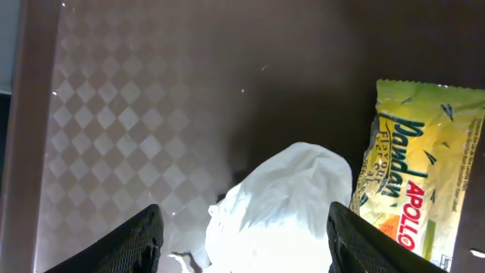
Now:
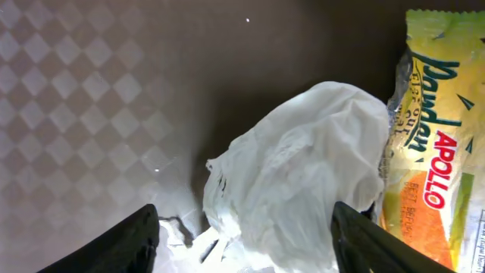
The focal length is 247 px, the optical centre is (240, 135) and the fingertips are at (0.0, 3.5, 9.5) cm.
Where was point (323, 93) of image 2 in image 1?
[296, 153]
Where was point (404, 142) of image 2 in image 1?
[376, 190]
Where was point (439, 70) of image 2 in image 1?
[408, 128]
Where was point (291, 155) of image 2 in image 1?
[272, 205]
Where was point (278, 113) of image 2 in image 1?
[262, 169]
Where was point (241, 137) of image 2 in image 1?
[234, 188]
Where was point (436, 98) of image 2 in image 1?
[407, 152]
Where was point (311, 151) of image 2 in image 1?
[288, 201]
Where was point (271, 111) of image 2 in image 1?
[257, 167]
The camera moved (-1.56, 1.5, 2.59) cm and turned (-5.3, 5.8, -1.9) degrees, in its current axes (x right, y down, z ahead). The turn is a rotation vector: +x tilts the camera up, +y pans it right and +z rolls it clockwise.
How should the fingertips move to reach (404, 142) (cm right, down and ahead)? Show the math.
In image 1: (376, 190)
Lens distortion: small
With the camera's turn undone = (376, 190) rotated by (5.3, -5.8, 1.9) degrees = (342, 168)
Shift in x = 342 - 404 = -62 px
Pixels from centre = 342 - 240 = 102 px
Depth = (focal length · move right - pixels from centre · move ahead) / shift = (247 · (-1.56) - 102 · 2.59) / (-62) = (-385.32 - 264.18) / (-62) = -649.5 / (-62) = 10.5 cm
Right of the camera = (x - centre x) · depth / focal length = (404 - 240) · 10.5 / 247 = 7.0 cm
Down from the camera = (y - centre y) · depth / focal length = (142 - 135) · 10.5 / 247 = 0.3 cm
Offset = (right, down, depth) - fingertips = (7.0, 0.3, 10.5) - (0.0, 3.5, 9.5) = (7.0, -3.2, 1.0) cm
Between the fingers? no
